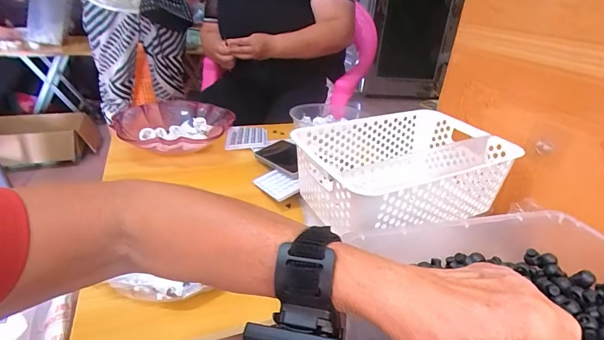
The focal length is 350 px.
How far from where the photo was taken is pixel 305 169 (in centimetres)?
52.3

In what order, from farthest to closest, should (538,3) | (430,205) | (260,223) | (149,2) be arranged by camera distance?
(149,2)
(538,3)
(430,205)
(260,223)

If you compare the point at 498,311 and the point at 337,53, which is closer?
the point at 498,311

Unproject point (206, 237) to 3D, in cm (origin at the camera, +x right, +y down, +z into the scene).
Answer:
(-6.2, 4.4, 22.6)

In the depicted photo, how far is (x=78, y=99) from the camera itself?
2.033 m

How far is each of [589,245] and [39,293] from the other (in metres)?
0.542

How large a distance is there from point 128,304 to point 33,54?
188.6 centimetres

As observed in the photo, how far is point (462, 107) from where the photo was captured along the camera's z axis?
65.2 centimetres

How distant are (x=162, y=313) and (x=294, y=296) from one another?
0.838 ft

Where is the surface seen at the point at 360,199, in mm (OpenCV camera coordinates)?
(70, 36, 417)

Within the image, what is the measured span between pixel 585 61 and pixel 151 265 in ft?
1.908

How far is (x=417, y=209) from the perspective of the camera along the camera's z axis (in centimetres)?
45.4

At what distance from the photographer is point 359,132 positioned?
613 mm

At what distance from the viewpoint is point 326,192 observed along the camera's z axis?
47.6cm

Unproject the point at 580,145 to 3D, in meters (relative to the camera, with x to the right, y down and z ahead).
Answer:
(0.385, -0.033, 0.483)

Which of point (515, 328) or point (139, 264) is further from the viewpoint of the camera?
point (139, 264)

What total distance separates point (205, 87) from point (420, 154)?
89.4 cm

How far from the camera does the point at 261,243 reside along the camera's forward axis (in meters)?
0.223

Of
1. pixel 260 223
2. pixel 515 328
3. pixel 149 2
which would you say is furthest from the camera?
pixel 149 2

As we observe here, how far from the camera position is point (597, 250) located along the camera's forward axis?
0.408 metres

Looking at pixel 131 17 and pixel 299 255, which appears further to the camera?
pixel 131 17

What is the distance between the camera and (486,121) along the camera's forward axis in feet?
2.078

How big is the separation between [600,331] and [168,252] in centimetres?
37.8
